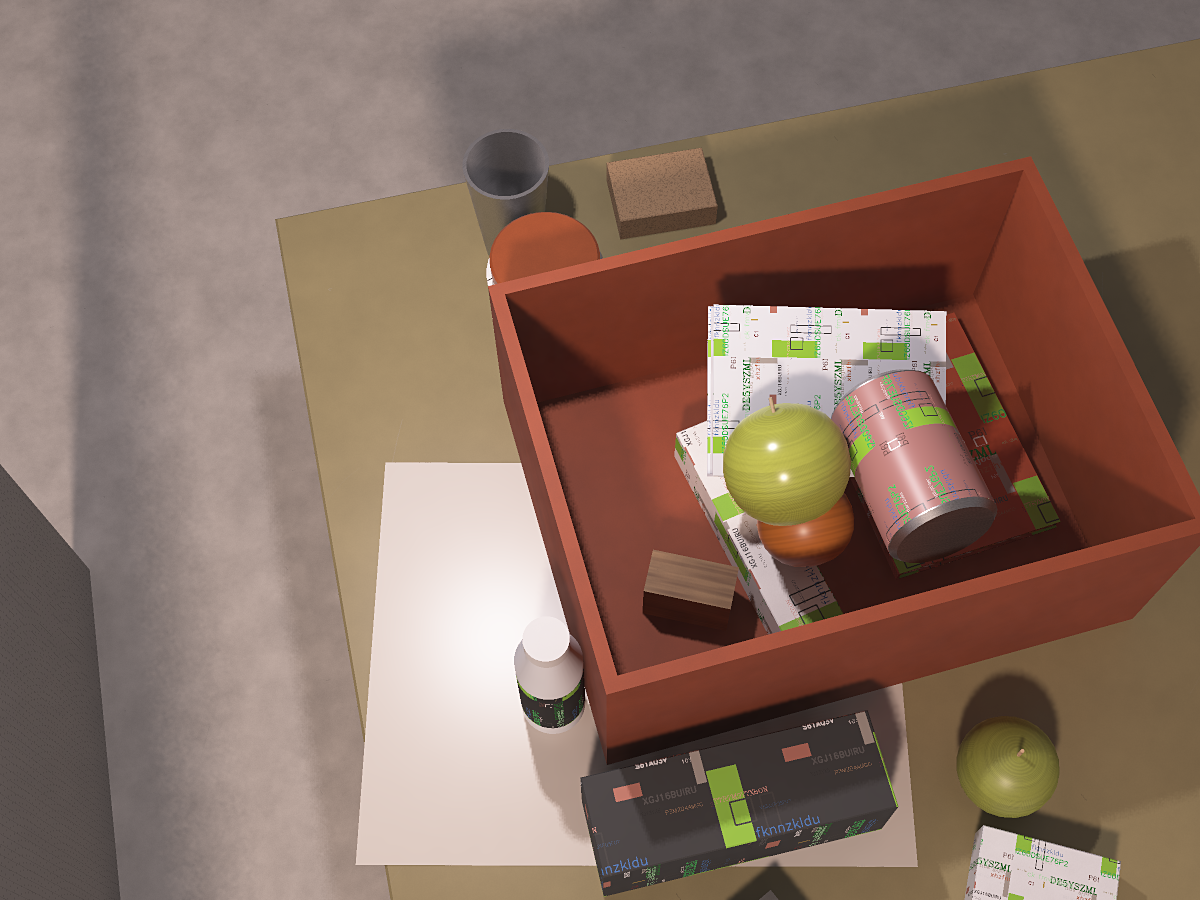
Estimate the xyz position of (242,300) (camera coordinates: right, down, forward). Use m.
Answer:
(-0.465, -0.194, 1.964)

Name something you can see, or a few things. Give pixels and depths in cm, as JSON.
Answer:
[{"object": "bottle", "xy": [550, 676], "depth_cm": 97.1}, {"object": "cup", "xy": [505, 175], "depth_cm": 120.8}]

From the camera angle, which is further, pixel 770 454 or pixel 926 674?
pixel 926 674

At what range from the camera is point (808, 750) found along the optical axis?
3.259 feet

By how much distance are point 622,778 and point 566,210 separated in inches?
19.84

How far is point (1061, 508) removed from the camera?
1.142 metres

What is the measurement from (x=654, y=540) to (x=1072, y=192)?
478 millimetres

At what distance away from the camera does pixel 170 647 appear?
1758mm

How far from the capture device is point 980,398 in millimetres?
1171

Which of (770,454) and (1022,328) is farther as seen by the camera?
(1022,328)

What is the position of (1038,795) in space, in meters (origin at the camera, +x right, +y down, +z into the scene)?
(0.290, 0.229, 1.000)

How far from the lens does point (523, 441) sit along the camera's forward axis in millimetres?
1075

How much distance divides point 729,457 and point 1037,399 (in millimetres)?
307

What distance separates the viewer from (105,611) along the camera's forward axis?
1.777 m

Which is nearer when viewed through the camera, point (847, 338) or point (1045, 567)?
point (1045, 567)

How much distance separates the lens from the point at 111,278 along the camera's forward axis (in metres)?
1.980

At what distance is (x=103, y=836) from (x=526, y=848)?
2.525ft

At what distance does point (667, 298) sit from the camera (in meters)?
1.098
